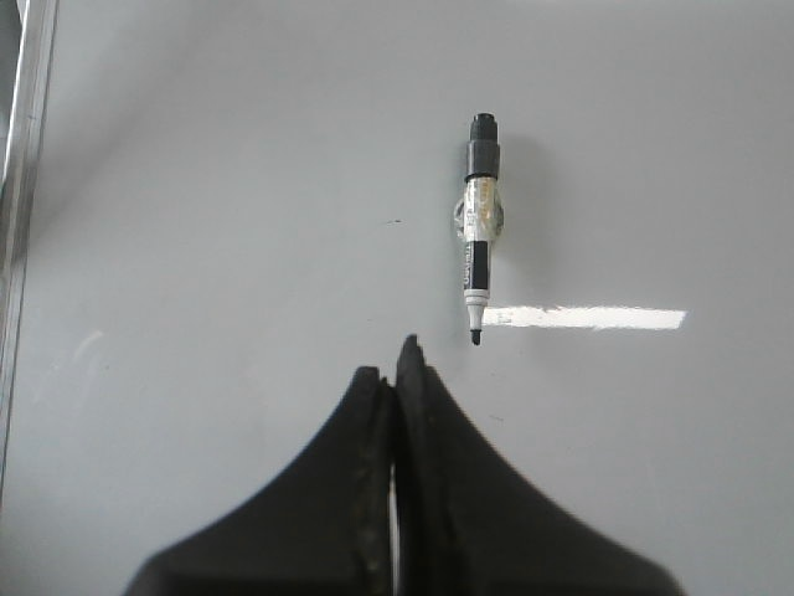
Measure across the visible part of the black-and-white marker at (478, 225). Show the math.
Physical span ≈ 13.6 cm
Endpoints: (478, 113), (478, 344)
Span in pixels = 344 - 113 = 231 px
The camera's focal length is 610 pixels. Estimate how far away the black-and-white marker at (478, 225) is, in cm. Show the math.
Distance from the camera = focal length × physical span / span in pixels = 610 × 13.6 / 231 = 35.9 cm
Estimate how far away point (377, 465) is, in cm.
9.0
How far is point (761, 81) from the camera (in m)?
0.38
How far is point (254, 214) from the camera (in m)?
0.38
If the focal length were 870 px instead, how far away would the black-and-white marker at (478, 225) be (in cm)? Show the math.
Distance from the camera = focal length × physical span / span in pixels = 870 × 13.6 / 231 = 51.2 cm
